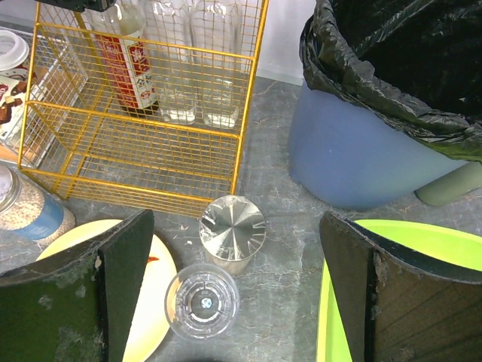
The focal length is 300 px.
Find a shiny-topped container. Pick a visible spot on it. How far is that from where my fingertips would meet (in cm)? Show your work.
Where the fingertips would meet: at (235, 217), depth ≈ 14.9 cm
Shiny-topped container: at (231, 222), depth ≈ 29.8 cm
Forward = object depth - fingertip depth = 29.8 - 14.9 = 14.9 cm
Right of the fingertips ≈ -0.6 cm
Down from the fingertips ≈ 2.3 cm
Total distance = √(forward² + right² + down²) = √(14.9² + (-0.6)² + 2.3²) = 15.1 cm
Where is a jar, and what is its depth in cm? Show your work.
Position in the image: (31, 214)
Edge pixels: (14, 232), (40, 190)
Span in the image = √((40 - 14)² + (232 - 190)²) = 49 px
Actual span ≈ 5.6 cm
Distance = focal length · actual span / span in the image = 300 · 5.6 / 49 = 34.3 cm
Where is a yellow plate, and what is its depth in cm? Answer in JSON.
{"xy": [149, 327], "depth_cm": 38.1}
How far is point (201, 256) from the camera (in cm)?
43.3
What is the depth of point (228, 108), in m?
0.443
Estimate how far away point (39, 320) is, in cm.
6.5
